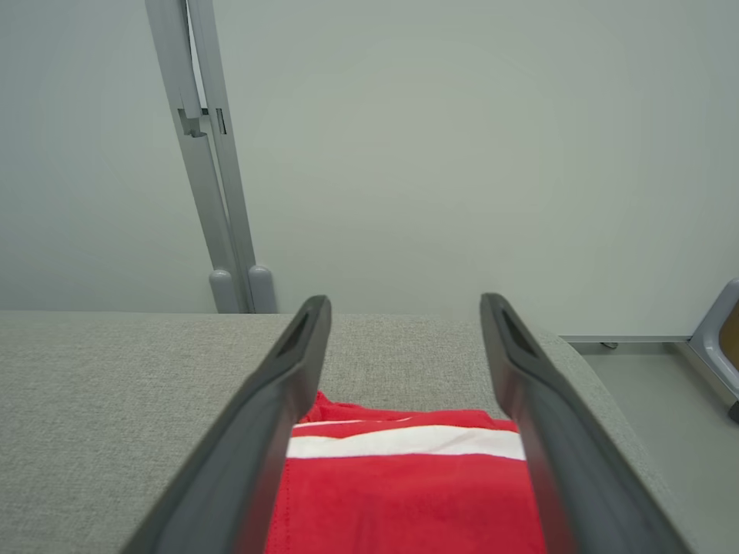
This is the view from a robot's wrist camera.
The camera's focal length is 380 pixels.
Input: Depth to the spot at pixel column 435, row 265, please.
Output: around 24.8in
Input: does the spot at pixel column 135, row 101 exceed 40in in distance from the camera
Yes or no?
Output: no
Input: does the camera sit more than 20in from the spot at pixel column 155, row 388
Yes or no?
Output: no
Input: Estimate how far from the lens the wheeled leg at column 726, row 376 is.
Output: around 28.0in
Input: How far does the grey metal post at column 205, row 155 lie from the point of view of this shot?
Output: around 20.7in
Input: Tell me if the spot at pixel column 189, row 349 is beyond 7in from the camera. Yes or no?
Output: yes
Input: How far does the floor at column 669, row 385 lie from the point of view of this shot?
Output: around 30.1in
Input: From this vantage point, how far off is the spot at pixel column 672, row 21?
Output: around 15.6in
